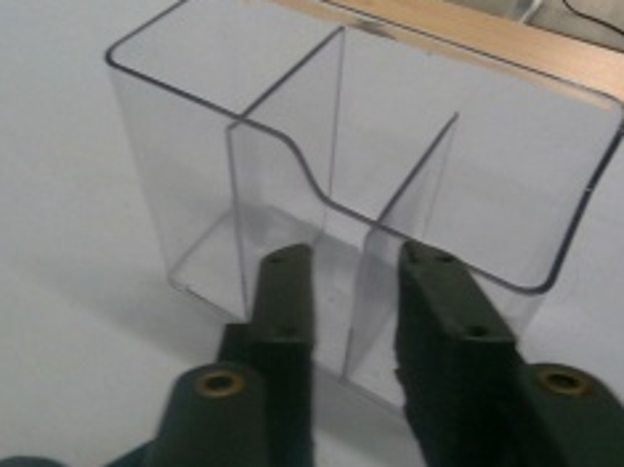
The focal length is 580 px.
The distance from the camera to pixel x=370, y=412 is 0.200 meters.
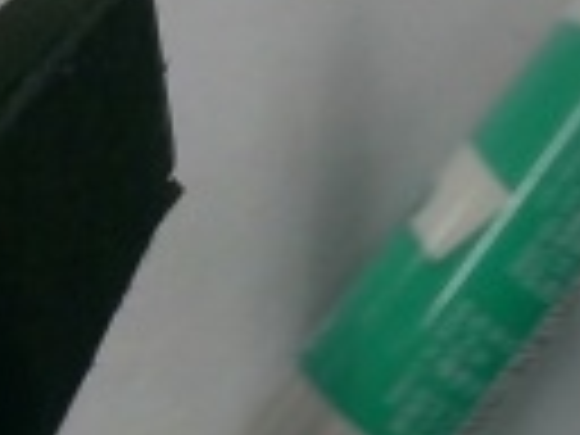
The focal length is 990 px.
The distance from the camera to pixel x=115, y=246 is 0.097 meters.
